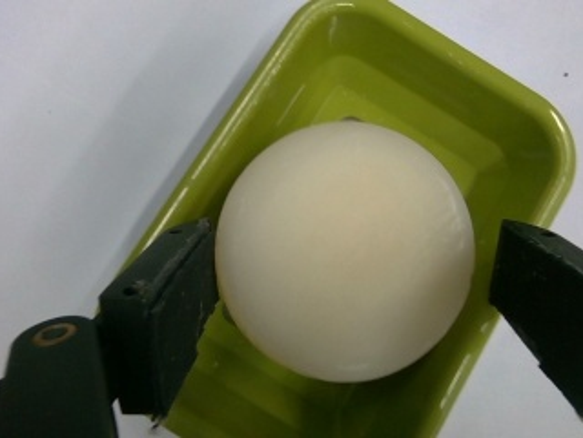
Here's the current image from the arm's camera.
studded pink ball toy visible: No
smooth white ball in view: Yes
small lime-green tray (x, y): (516, 137)
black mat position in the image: Black mat not found
